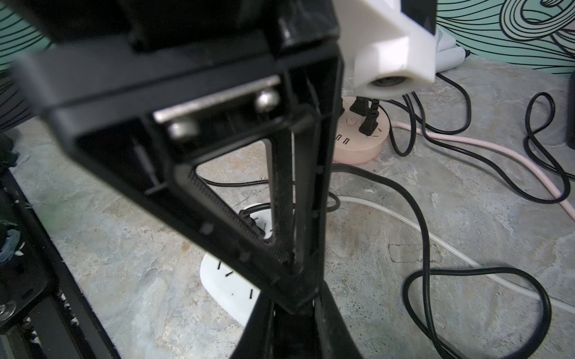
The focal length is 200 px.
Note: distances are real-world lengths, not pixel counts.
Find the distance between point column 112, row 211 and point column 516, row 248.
49.2 cm.
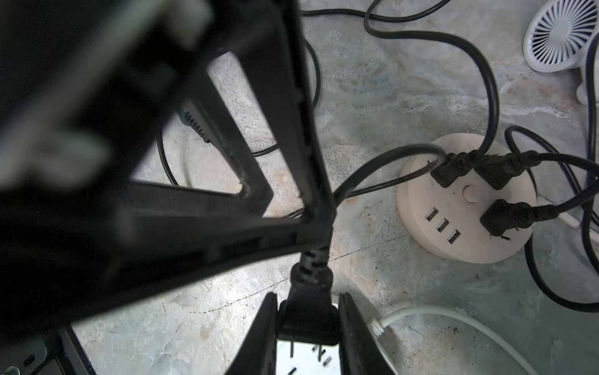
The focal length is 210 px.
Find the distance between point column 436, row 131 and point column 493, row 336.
18.3 cm.
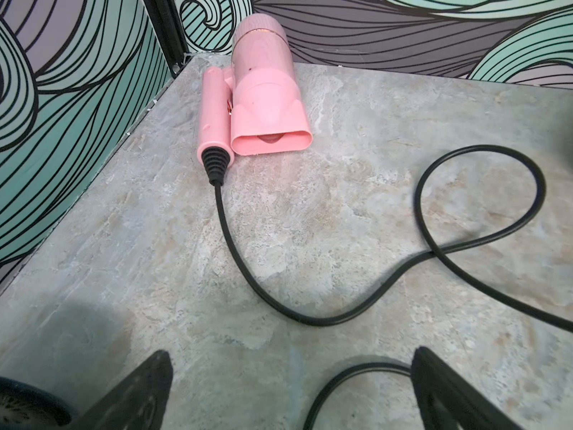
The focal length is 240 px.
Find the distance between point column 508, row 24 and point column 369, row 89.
19.0 cm.
